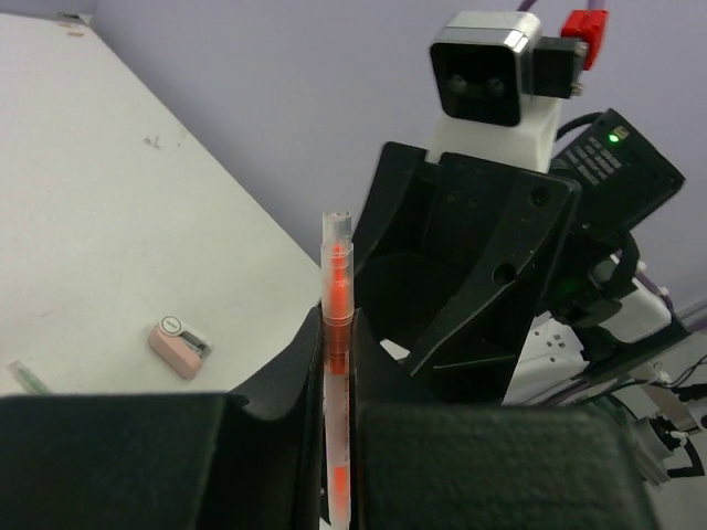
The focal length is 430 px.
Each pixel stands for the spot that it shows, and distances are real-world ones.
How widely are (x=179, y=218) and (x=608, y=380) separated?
58.4 centimetres

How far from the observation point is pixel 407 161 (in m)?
0.197

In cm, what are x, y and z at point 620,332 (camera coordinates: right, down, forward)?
(27.4, 6.8, 45.0)

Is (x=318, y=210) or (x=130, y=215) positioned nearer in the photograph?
(x=130, y=215)

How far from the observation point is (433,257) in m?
0.208

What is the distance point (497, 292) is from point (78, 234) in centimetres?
48.2

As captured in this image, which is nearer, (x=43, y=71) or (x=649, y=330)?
(x=649, y=330)

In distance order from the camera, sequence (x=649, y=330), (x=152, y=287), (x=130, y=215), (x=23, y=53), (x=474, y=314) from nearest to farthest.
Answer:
(x=474, y=314) → (x=649, y=330) → (x=152, y=287) → (x=130, y=215) → (x=23, y=53)

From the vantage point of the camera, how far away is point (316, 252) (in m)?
0.796

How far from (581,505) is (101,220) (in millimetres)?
579

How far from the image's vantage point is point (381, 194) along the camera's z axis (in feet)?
0.656

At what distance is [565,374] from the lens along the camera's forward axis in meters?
0.486

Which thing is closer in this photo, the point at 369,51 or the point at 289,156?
the point at 369,51

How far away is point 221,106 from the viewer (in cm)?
75.1

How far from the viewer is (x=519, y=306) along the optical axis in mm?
179

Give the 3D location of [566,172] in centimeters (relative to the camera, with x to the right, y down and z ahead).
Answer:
(11.3, -5.3, 23.6)

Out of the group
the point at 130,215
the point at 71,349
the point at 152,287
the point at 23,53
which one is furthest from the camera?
the point at 23,53

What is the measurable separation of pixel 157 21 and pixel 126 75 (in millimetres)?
111

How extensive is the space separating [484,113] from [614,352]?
0.412m

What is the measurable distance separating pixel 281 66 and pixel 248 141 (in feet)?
0.461

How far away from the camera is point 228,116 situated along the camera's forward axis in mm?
753

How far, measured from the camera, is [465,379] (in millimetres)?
190

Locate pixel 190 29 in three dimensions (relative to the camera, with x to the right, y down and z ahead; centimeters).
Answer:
(-28.6, -40.2, 71.7)
